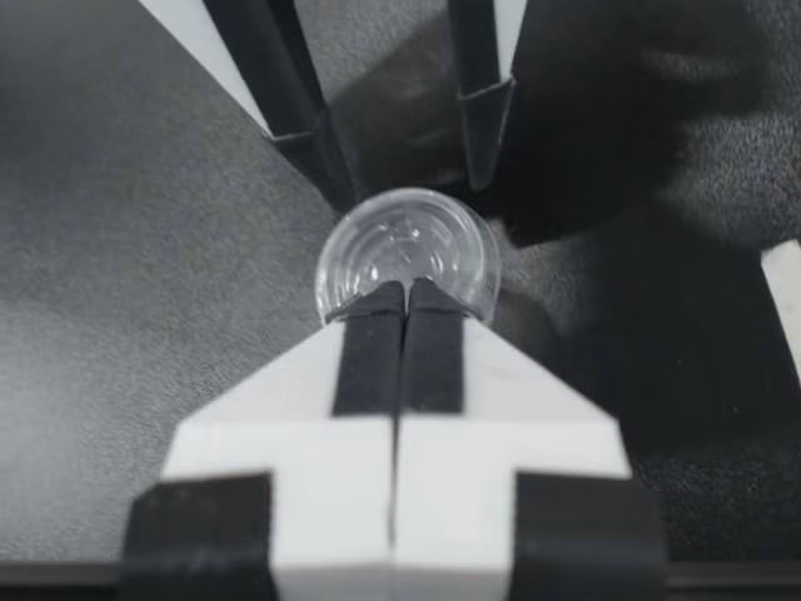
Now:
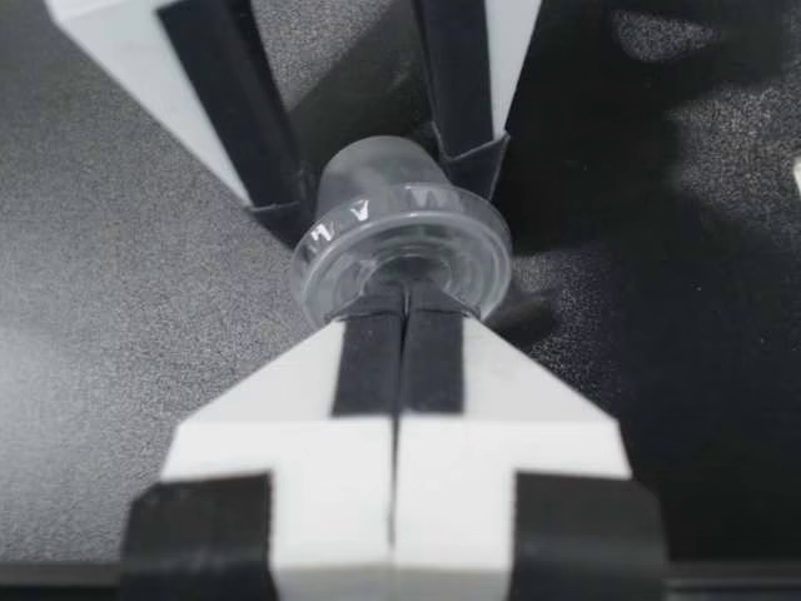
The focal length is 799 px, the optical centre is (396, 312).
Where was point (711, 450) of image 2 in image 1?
[692, 505]
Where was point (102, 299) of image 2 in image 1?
[154, 367]
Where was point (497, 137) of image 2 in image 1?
moved
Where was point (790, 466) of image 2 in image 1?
[761, 520]
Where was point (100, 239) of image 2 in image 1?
[154, 314]
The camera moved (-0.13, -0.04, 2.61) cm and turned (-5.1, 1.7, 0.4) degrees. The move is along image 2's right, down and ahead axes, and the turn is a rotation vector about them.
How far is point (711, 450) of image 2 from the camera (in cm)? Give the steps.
Same point in image 1: (692, 505)
Lens distortion: small
Without the rotation = (692, 505) rotated by (5.1, -1.7, -0.4) degrees = (662, 428)
Disparity in x = 662 - 711 = -49 px
Pixels from centre = 662 - 396 = 266 px
Depth = (focal length * move right - pixels from centre * move ahead) / disparity = (799 * (-0.13) - 266 * 2.61) / (-49) = (-103.87 - 694.26) / (-49) = -798.13 / (-49) = 16.3 cm
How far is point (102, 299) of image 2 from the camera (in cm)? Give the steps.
Same point in image 1: (154, 367)
Lens distortion: small
Without the rotation = (154, 367) rotated by (5.1, -1.7, -0.4) degrees = (129, 298)
Disparity in x = 129 - 102 = 27 px
Pixels from centre = 129 - 396 = -267 px
Depth = (focal length * move right - pixels from centre * move ahead) / disparity = (799 * (-0.13) - (-267) * 2.61) / 27 = (-103.87 - (-696.87)) / 27 = 593 / 27 = 22.0 cm
